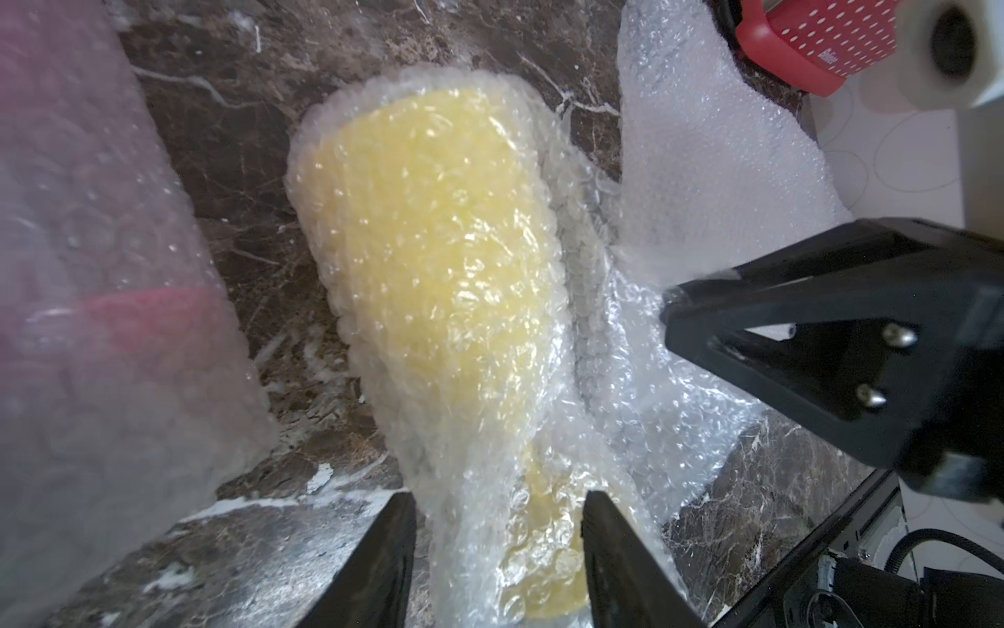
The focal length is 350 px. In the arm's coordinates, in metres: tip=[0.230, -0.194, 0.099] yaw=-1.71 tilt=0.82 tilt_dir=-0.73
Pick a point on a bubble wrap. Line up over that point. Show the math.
Bubble wrap: pixel (134, 404)
Spot straight below the gripper: (404, 457)
Error right in the picture ≈ -0.081 m
Error up in the picture ≈ 0.028 m
Picture right, in the arm's axes = (cos(yaw), sin(yaw)) = (cos(-1.71), sin(-1.71)) = (-0.139, -0.990)
Picture up, in the arm's axes = (-sin(yaw), cos(yaw)) = (0.990, -0.139)
Move = error right × picture right + error up × picture up = -0.081 × (-0.139, -0.990) + 0.028 × (0.990, -0.139) = (0.039, 0.076) m
Target = tip + move = (0.230, -0.194) + (0.039, 0.076) = (0.269, -0.118) m
Distance to move = √(0.039² + 0.076²) = 0.085 m
Lined up to begin with (within 0.02 m)? 0.085 ≥ 0.02, so no
